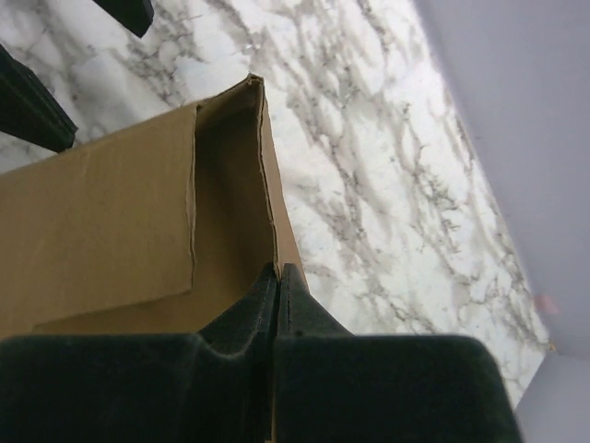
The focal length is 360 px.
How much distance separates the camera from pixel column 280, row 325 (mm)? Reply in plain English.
That's 84 mm.
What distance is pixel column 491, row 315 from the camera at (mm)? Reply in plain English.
Looks like 500 mm.
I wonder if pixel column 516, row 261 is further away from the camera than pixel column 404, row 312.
yes
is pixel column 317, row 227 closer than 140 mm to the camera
no
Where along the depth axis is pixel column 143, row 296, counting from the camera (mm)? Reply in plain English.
The depth is 99 mm.
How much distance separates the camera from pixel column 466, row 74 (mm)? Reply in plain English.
Approximately 452 mm.
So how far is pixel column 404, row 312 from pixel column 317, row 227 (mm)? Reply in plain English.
The distance is about 153 mm.
